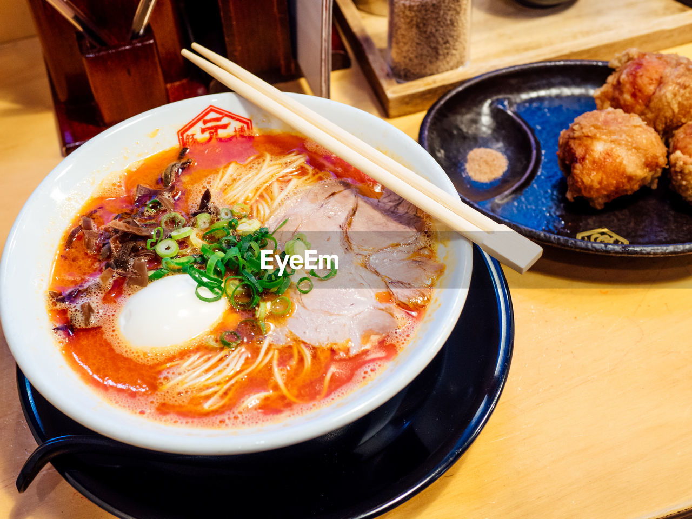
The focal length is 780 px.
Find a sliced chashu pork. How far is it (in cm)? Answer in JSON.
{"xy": [362, 265], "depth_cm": 38.0}
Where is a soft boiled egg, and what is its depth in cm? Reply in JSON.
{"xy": [167, 314], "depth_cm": 35.7}
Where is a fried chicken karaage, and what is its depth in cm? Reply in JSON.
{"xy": [609, 155], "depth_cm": 44.9}
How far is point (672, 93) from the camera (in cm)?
47.0
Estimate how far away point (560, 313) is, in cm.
42.3
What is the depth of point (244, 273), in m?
0.367
